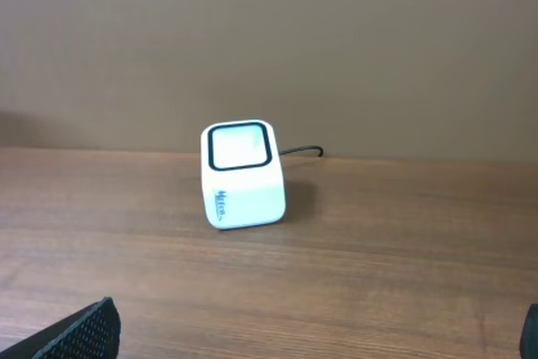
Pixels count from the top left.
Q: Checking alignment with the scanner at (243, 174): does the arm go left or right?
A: Left.
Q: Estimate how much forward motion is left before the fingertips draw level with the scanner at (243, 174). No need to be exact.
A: About 0.34 metres.
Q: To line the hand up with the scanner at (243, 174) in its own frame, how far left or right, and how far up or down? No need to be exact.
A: Left by 0.09 metres / down by 0.12 metres.
